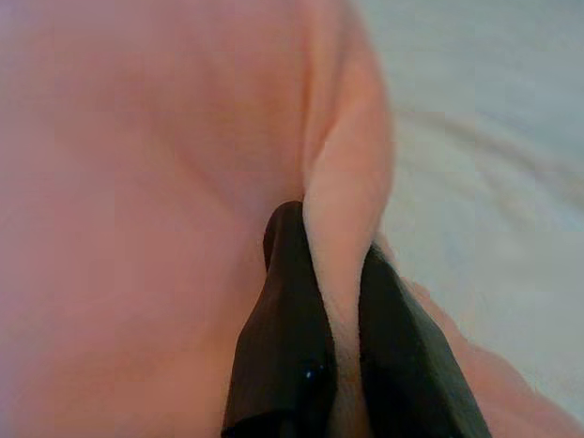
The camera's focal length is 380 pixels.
What's the as-the-crow-flies distance from the point at (x=502, y=229) to the point at (x=444, y=203)?
[A] 4 cm
[B] 5 cm
Answer:
A
From where this photo was taken, how far away is the point at (x=444, y=203)?
[A] 16 cm
[B] 25 cm
Answer:
B
i need the depth for the point at (x=351, y=201)
[A] 5 cm
[B] 8 cm
Answer:
B
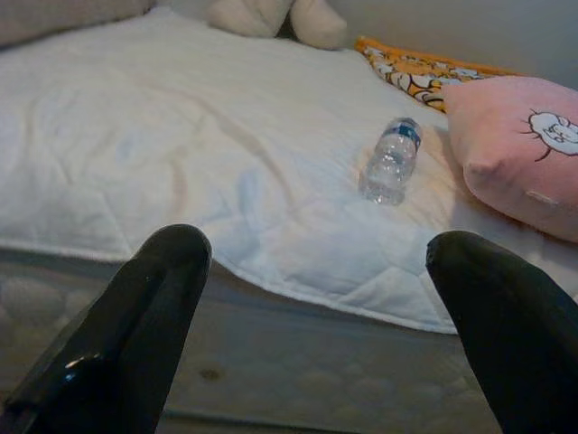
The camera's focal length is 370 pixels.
What's the as-the-crow-flies distance from the point at (x=216, y=384) to the point at (x=185, y=137)?
[A] 7 cm
[B] 15 cm
[C] 32 cm
[D] 3 cm
Answer:
C
From where this photo was taken, how far away is the point at (x=216, y=384)?
[A] 14 cm
[B] 7 cm
[C] 25 cm
[D] 47 cm
Answer:
D
i need the depth for the point at (x=185, y=137)
[A] 33 cm
[B] 49 cm
Answer:
B
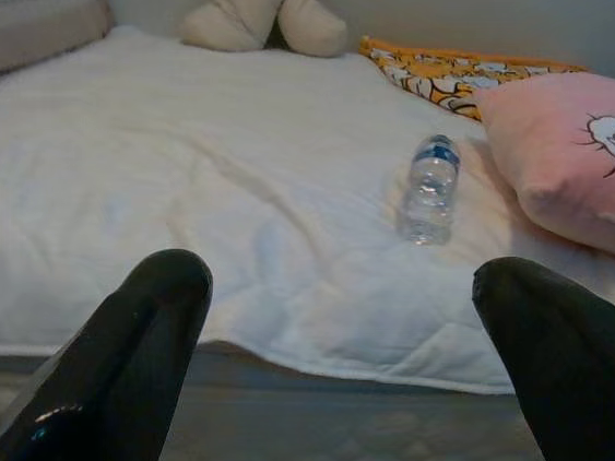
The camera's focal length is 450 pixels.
What's the as-the-crow-flies distance from the point at (x=399, y=279) to the point at (x=93, y=151)?
[A] 9 cm
[B] 84 cm
[C] 20 cm
[D] 41 cm
Answer:
D
From where this photo was taken, how far away is the point at (x=93, y=151)?
[A] 16 cm
[B] 56 cm
[C] 103 cm
[D] 30 cm
Answer:
B
i need the depth for the point at (x=581, y=375)
[A] 33 cm
[B] 3 cm
[C] 7 cm
[D] 15 cm
Answer:
C
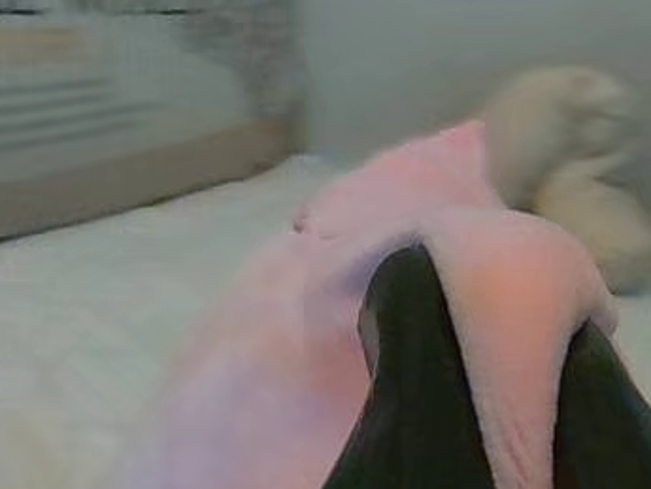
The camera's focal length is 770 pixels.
What's the as-the-crow-flies distance from the point at (x=50, y=437) to the point at (x=125, y=314)?
[A] 22 cm
[B] 10 cm
Answer:
A
From where this photo was taken, how far away is the point at (x=100, y=233)?
[A] 101 cm
[B] 150 cm
Answer:
A
i need the depth for the point at (x=440, y=340)
[A] 3 cm
[B] 7 cm
[C] 2 cm
[D] 15 cm
Answer:
B
